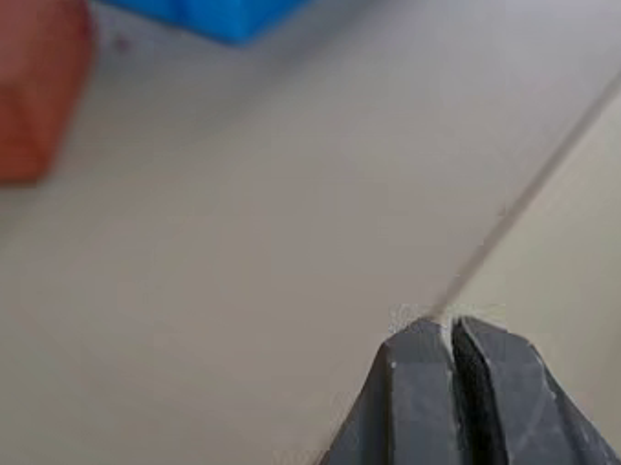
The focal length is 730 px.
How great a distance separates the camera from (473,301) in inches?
9.42

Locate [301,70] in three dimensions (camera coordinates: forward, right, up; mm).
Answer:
(348, -4, 74)

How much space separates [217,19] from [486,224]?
0.572 ft

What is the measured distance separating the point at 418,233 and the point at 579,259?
0.058 metres

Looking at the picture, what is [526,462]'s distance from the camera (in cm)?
6.4

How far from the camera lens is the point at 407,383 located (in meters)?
0.072

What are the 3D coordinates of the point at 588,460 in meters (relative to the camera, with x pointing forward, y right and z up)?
(0.064, 0.026, -0.021)

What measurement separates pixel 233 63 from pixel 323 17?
5.9cm

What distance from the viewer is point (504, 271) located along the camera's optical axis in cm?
24.8

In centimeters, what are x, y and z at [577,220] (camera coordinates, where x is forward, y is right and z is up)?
(26.4, 9.9, 0.5)

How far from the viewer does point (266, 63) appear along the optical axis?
1.162 ft

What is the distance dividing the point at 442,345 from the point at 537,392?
1.2 cm

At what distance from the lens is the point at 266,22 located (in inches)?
14.64

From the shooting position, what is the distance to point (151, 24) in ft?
1.260

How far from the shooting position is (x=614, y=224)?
26.2 centimetres

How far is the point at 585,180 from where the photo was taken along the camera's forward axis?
0.280 m
